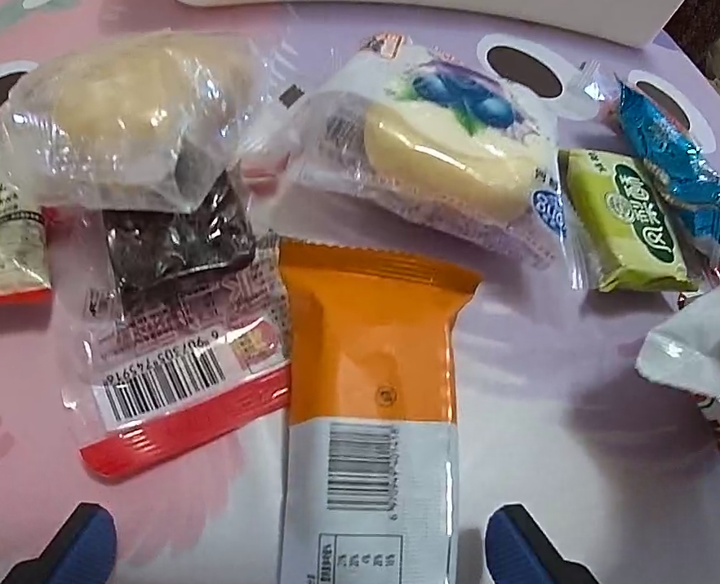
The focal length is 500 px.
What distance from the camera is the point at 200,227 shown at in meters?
0.127

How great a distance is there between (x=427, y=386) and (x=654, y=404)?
0.095 metres

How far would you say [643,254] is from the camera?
154mm

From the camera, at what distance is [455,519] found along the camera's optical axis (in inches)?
4.00

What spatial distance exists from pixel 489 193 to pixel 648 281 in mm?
69

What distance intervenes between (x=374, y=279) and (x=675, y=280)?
0.112 meters

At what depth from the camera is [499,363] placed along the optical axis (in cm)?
14.5

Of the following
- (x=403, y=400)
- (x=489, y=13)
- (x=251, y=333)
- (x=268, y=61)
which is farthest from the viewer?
(x=489, y=13)

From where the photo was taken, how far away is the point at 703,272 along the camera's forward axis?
0.180m

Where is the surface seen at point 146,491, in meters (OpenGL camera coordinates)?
(-0.053, -0.049, -0.111)

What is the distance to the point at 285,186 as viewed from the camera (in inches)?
6.14

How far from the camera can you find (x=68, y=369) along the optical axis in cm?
12.1

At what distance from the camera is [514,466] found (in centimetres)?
13.1

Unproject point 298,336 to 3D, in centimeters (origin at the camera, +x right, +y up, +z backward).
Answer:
(-1.5, -1.1, -12.3)

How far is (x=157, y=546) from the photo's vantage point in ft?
0.344

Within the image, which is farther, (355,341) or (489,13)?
(489,13)

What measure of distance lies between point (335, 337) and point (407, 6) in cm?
20.6

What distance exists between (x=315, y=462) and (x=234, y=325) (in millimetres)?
47

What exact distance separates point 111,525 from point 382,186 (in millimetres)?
114

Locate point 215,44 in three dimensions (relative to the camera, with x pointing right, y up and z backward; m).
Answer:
(-0.044, 0.084, -0.148)

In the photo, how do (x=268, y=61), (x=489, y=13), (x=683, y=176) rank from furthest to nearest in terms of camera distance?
(x=489, y=13)
(x=268, y=61)
(x=683, y=176)

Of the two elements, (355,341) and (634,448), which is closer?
(355,341)

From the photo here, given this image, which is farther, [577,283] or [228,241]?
[577,283]
